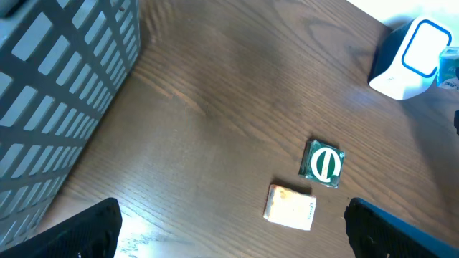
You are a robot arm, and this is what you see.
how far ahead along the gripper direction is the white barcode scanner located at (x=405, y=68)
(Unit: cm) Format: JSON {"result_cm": 33}
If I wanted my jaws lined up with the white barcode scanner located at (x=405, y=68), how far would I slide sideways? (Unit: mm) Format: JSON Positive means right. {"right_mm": 300}
